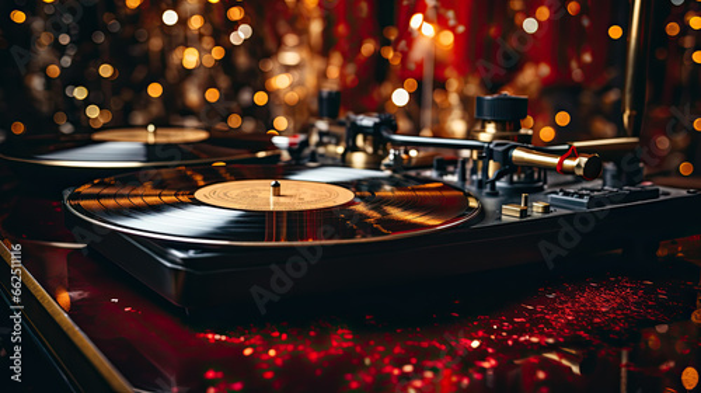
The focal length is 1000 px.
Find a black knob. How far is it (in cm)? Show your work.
Pixel: (501, 107)
Opposite edges: (475, 107), (527, 107)
Apparent size = 527 - 475 = 52 px
Actual size ≈ 4.1 cm
Depth = focal length · actual size / apparent size = 1000 · 4.1 / 52 = 78.8 cm
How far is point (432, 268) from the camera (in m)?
0.634
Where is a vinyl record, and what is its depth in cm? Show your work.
Pixel: (269, 205)
Opposite edges: (65, 202), (480, 208)
Apparent size = √((480 - 65)² + (208 - 202)²) = 415 px
Actual size ≈ 29.0 cm
Depth = focal length · actual size / apparent size = 1000 · 29.0 / 415 = 69.9 cm
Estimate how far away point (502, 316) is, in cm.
62.1
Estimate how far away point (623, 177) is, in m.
0.826
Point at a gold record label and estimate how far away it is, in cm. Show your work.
Pixel: (274, 202)
Opposite edges: (195, 194), (354, 195)
Apparent size = √((354 - 195)² + (195 - 194)²) = 159 px
Actual size ≈ 11.7 cm
Depth = focal length · actual size / apparent size = 1000 · 11.7 / 159 = 73.6 cm
